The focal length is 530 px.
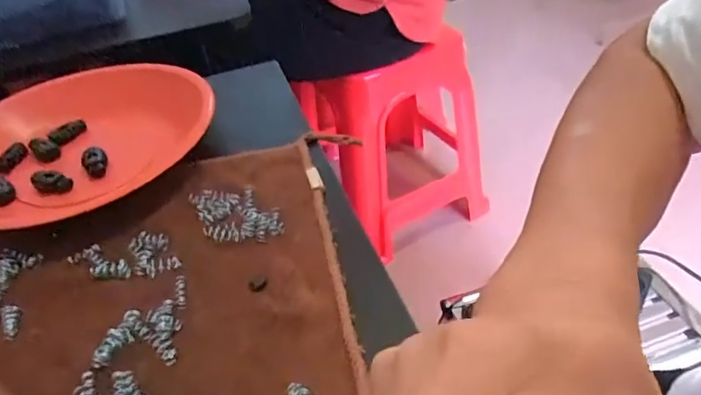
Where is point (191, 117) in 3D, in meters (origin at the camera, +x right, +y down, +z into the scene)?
(-0.116, -0.058, 0.389)

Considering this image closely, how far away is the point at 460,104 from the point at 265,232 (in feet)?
3.30

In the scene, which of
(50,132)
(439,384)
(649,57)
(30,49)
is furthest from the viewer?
(30,49)

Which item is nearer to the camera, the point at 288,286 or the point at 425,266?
the point at 288,286

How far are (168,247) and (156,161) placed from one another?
9.1cm

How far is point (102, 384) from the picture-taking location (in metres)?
0.24

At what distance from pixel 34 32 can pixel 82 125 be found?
231 mm

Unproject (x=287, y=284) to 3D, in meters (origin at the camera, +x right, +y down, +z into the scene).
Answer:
(-0.033, 0.046, 0.282)

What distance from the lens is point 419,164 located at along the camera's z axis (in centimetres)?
153.0

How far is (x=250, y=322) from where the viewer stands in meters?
0.27

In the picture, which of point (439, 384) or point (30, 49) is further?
point (30, 49)

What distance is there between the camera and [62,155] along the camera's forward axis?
1.298ft

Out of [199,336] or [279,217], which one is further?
[279,217]

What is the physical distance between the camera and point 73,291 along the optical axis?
290 mm

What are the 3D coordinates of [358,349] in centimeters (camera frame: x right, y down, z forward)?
(0.4, 7.1, 25.0)

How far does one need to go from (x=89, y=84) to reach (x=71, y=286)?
205mm

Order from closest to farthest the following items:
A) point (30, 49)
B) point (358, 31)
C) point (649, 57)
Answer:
point (649, 57)
point (30, 49)
point (358, 31)

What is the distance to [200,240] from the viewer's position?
310mm

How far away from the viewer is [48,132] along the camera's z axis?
0.41 meters

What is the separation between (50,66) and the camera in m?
0.57

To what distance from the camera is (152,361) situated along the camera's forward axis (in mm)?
253

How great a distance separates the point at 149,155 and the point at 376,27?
0.67m

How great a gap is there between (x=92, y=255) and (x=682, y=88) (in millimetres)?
336
